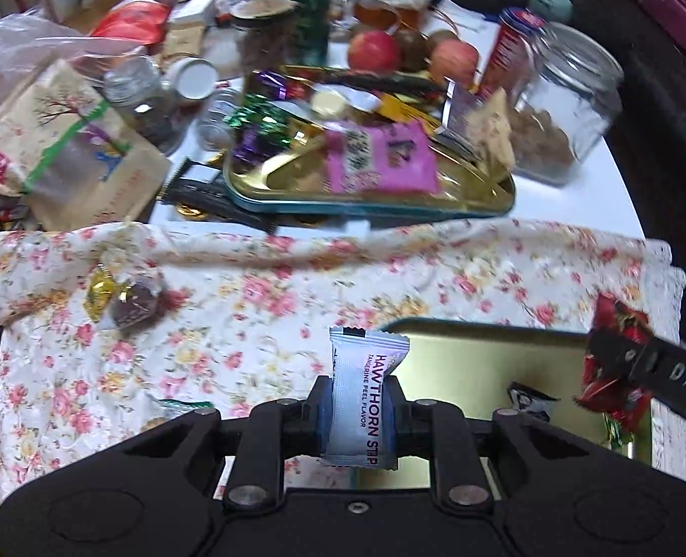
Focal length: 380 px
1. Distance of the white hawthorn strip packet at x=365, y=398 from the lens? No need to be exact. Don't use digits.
Thirteen centimetres.
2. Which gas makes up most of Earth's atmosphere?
Nitrogen
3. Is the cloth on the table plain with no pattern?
No, it has a floral print.
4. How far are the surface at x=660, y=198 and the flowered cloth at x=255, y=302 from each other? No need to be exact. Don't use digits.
Ninety centimetres.
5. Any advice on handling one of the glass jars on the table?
Grip it gently but firmly around the body, since glass is slippery and can break.
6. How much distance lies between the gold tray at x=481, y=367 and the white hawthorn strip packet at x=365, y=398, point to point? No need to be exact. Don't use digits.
Twenty-three centimetres.
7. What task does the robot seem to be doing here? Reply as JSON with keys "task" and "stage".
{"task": "picking up wrapped snacks and sorting or moving them", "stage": "one packet held in the gripper"}
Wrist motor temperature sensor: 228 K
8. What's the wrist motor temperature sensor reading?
The wrist motor temperature sensor reads 228 K.
